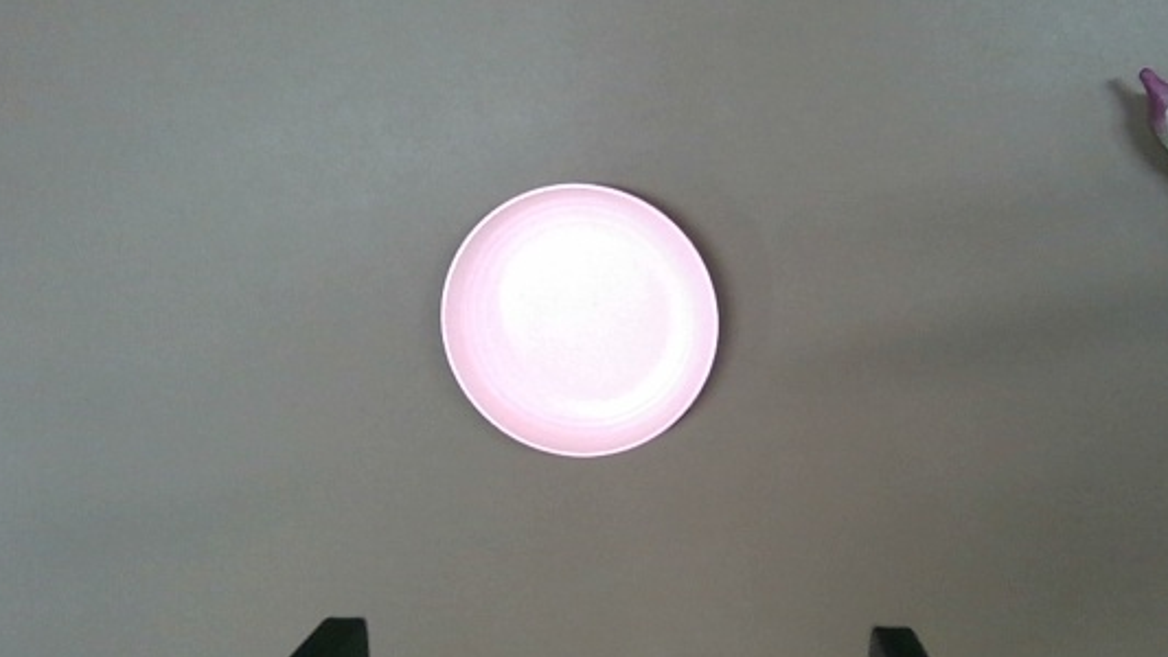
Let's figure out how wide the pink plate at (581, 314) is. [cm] 19.8
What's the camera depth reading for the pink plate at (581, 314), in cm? 62.2
